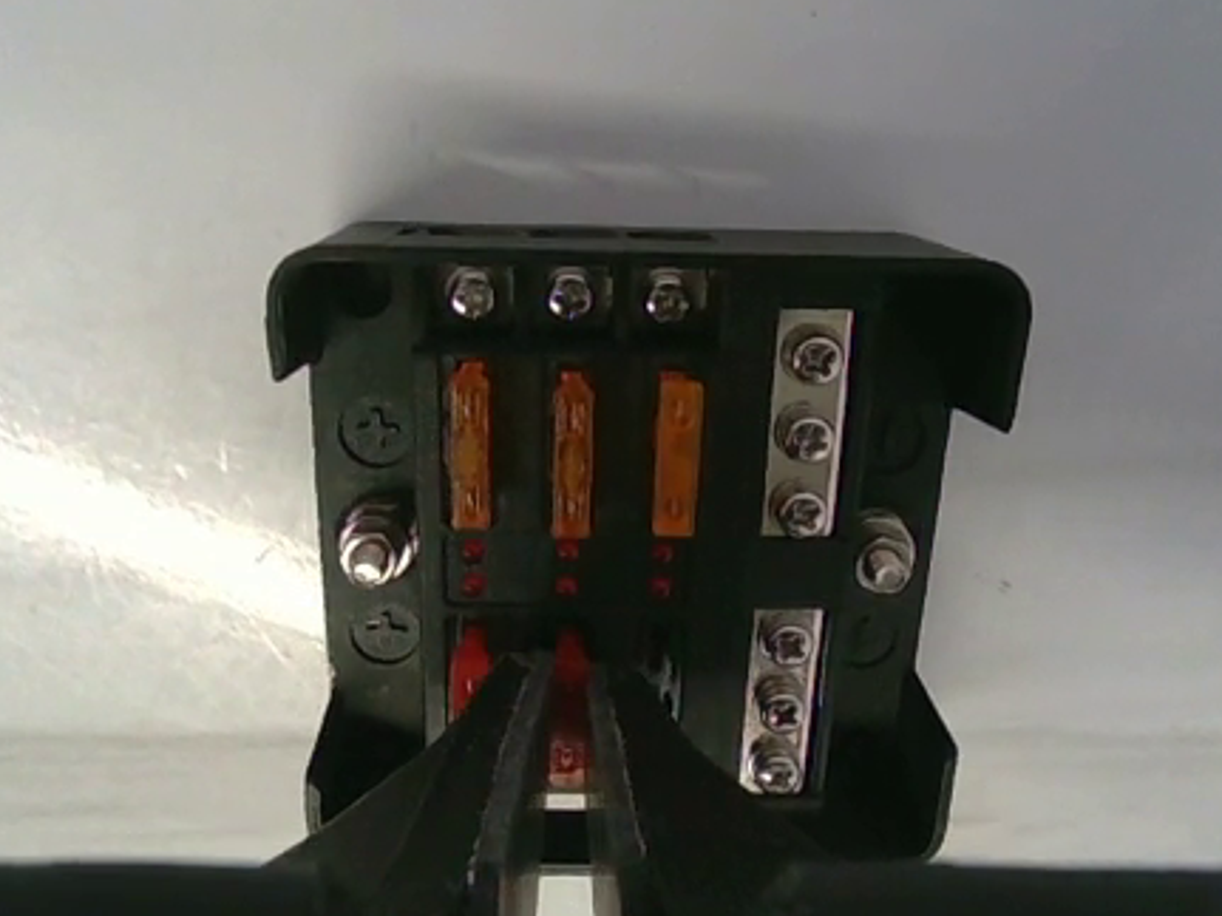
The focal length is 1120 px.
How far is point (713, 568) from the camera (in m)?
0.141
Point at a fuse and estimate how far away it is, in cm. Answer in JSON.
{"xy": [681, 395], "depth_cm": 12.9}
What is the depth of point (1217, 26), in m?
0.144
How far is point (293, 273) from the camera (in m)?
0.125
